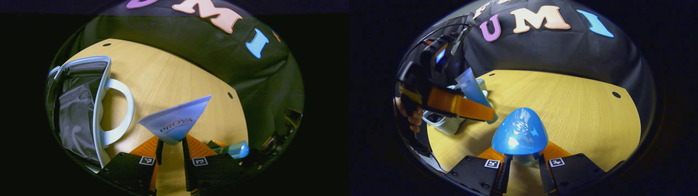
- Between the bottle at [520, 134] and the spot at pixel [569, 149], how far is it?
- around 0.16 m
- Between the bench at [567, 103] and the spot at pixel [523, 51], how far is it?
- around 0.52 m
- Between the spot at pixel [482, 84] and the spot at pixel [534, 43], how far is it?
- around 0.45 m
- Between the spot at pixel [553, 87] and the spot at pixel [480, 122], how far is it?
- around 0.35 m
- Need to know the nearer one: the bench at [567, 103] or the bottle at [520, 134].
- the bottle
